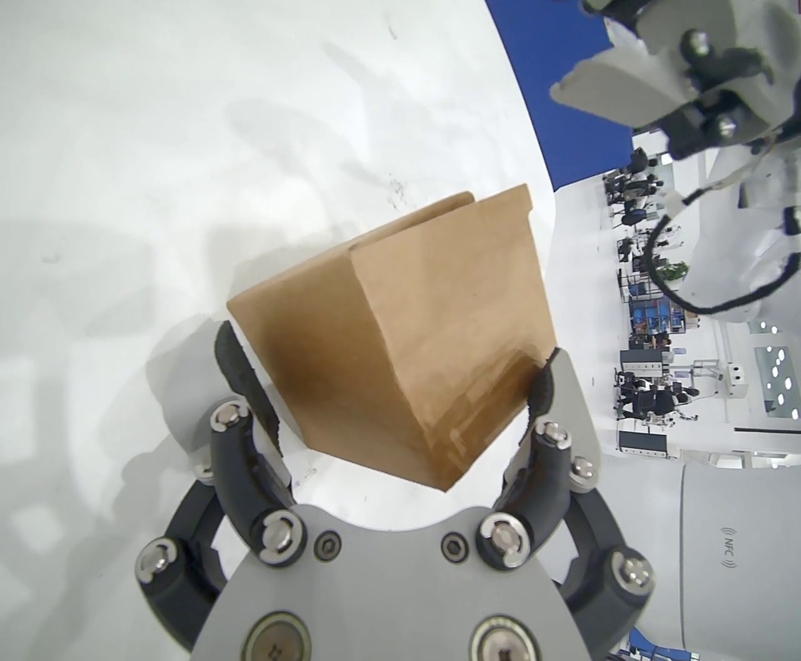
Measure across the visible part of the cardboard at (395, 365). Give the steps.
True span ≈ 12.1 cm
Endpoints: (293, 415), (544, 293)
Apparent span = √((544 − 293)² + (415 − 293)²) = 279 px
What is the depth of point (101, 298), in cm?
9.5
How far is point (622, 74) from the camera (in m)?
0.086
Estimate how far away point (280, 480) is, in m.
0.082
